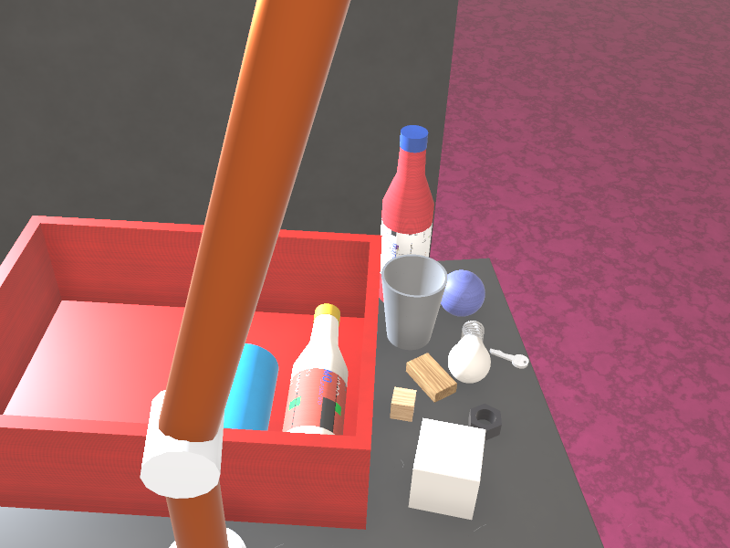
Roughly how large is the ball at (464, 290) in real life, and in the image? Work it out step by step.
Physical span ≈ 5.5 cm
Edge pixels: (458, 315), (470, 271)
Span in pixels = sqrt((470 - 458)^2 + (315 - 271)^2) = 46 px
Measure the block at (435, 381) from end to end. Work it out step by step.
Physical span ≈ 5.7 cm
Edge pixels: (414, 359), (448, 395)
Span in pixels = sqrt((448 - 414)^2 + (395 - 359)^2) = 50 px
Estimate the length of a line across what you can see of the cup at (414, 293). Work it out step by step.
Physical span ≈ 10.9 cm
Edge pixels: (414, 255), (414, 349)
Span in pixels = 349 - 255 = 94 px
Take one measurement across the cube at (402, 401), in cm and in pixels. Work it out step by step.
Physical span ≈ 3.4 cm
Edge pixels: (400, 420), (405, 388)
Span in pixels = sqrt((405 - 400)^2 + (420 - 388)^2) = 32 px
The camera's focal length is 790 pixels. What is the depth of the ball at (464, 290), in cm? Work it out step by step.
Distance = focal length * physical span / span in pixels = 790 * 5.5 / 46 = 94.5 cm
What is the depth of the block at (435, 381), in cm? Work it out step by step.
Distance = focal length * physical span / span in pixels = 790 * 5.7 / 50 = 90.1 cm
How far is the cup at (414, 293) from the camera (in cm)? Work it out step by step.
Distance = focal length * physical span / span in pixels = 790 * 10.9 / 94 = 91.6 cm
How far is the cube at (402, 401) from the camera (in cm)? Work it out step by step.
Distance = focal length * physical span / span in pixels = 790 * 3.4 / 32 = 83.9 cm
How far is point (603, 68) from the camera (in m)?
3.289
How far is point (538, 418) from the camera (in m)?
0.849
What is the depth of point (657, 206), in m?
2.512
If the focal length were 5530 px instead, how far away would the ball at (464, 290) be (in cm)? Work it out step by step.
Distance = focal length * physical span / span in pixels = 5530 * 5.5 / 46 = 661.2 cm
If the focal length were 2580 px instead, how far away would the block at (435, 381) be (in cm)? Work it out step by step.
Distance = focal length * physical span / span in pixels = 2580 * 5.7 / 50 = 294.1 cm
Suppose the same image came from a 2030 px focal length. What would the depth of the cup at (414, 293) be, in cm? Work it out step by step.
Distance = focal length * physical span / span in pixels = 2030 * 10.9 / 94 = 235.4 cm
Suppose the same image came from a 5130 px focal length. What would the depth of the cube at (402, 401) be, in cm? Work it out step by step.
Distance = focal length * physical span / span in pixels = 5130 * 3.4 / 32 = 545.1 cm
